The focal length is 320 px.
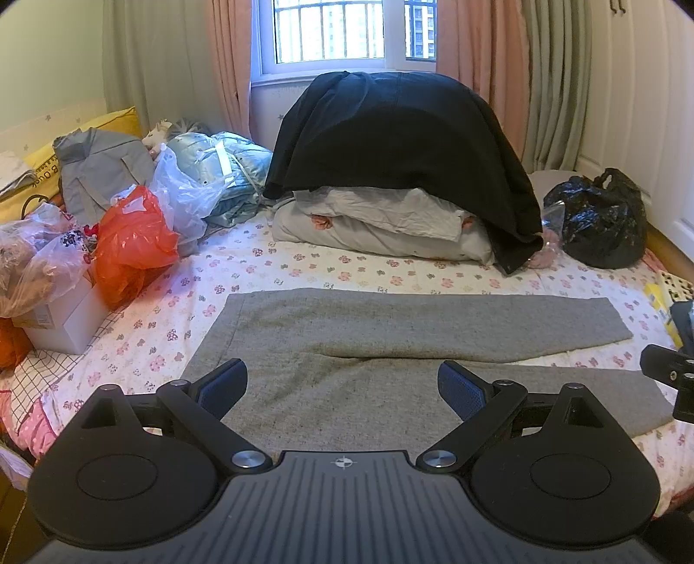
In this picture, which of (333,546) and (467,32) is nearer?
(333,546)

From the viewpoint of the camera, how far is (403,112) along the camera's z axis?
0.639 meters

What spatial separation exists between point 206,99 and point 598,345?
1.617 meters

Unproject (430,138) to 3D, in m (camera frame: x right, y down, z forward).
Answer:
(0.188, -0.330, 0.623)

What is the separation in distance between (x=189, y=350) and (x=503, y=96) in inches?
54.48

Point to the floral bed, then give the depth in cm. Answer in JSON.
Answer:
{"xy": [330, 269], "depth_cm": 71.0}

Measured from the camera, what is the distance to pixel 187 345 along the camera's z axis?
523 millimetres

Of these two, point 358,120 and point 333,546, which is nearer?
point 333,546

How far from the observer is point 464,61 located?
97.6 cm

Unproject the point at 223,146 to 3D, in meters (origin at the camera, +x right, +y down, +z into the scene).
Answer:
(-0.393, -0.475, 0.932)

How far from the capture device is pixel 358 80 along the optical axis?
77.6cm

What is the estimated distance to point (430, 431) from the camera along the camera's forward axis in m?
0.382

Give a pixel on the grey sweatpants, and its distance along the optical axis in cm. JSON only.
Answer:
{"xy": [391, 347], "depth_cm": 48.6}

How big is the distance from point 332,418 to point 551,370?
14.35 inches

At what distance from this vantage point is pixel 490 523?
0.132 feet

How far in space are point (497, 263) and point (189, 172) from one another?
91.5cm

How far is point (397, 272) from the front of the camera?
695mm

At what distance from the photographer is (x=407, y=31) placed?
1049 mm

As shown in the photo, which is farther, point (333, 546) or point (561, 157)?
point (561, 157)
